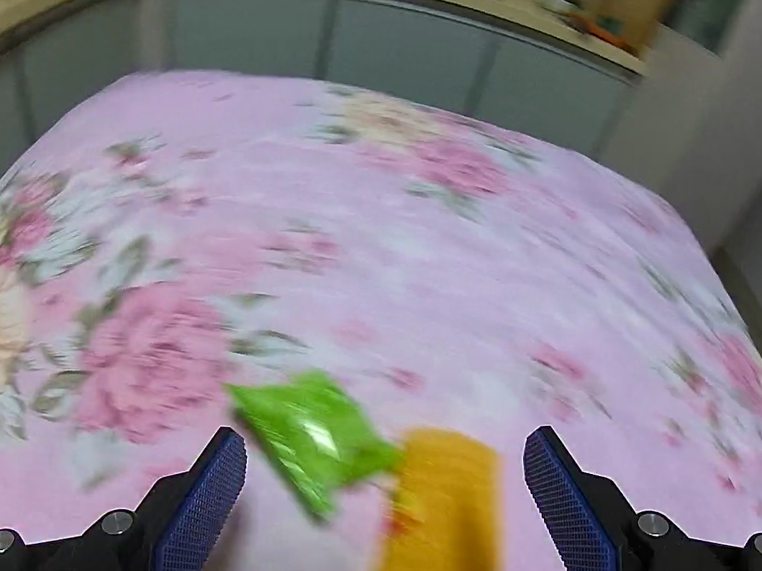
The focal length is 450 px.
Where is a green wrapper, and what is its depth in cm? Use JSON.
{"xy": [314, 434], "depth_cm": 15.7}
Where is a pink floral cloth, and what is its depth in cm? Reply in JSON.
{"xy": [454, 247], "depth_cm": 27.9}
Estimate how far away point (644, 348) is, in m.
0.261
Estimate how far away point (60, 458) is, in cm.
14.5
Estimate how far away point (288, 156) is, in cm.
29.9
